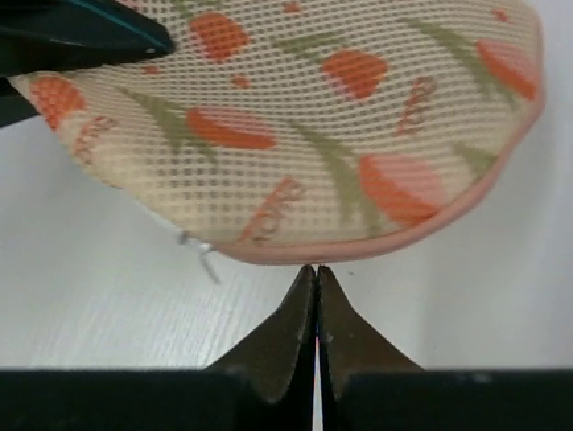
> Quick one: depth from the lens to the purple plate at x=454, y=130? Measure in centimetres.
I can't see the purple plate here.
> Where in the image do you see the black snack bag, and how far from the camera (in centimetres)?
I can't spot any black snack bag.
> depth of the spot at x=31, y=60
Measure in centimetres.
15.7 cm.
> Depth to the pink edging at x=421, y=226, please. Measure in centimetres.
15.1 cm.
